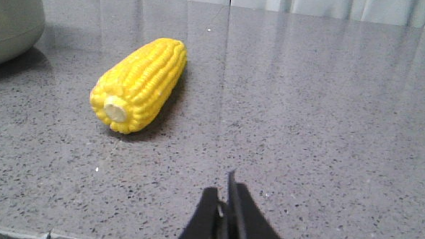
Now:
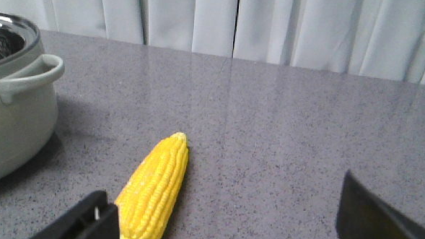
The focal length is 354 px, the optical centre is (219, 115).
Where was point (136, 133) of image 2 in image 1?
[130, 50]
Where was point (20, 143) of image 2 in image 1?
[2, 28]
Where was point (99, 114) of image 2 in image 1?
[90, 36]
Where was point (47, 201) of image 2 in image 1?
[32, 91]
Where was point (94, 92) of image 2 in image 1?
[85, 21]
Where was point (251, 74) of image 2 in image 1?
[250, 16]
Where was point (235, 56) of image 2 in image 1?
[233, 4]
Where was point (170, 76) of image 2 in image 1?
[166, 15]
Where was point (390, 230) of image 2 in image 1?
on the gripper
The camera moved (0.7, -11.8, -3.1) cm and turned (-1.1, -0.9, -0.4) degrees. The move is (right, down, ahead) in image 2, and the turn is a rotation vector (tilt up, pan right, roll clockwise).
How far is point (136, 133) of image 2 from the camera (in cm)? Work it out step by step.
Match in image 1: (130, 50)
Lens distortion: small
With the camera's turn undone = (130, 50) rotated by (1.1, 0.9, 0.4) degrees = (136, 43)
Shift in y = 43 - 133 = -90 px
Pixels from centre = 43 - 115 = -72 px
Depth = (focal length * move down - pixels from centre * move ahead) / shift = (354 * (-11.8) - (-72) * (-3.1)) / (-90) = (-4177.2 - 223.2) / (-90) = -4400.4 / (-90) = 48.9 cm
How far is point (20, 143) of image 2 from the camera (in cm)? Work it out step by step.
Match in image 1: (2, 28)
Lens distortion: small
With the camera's turn undone = (2, 28) rotated by (1.1, 0.9, 0.4) degrees = (9, 20)
Shift in y = 20 - 143 = -123 px
Pixels from centre = 20 - 115 = -95 px
Depth = (focal length * move down - pixels from centre * move ahead) / shift = (354 * (-11.8) - (-95) * (-3.1)) / (-123) = (-4177.2 - 294.5) / (-123) = -4471.7 / (-123) = 36.4 cm
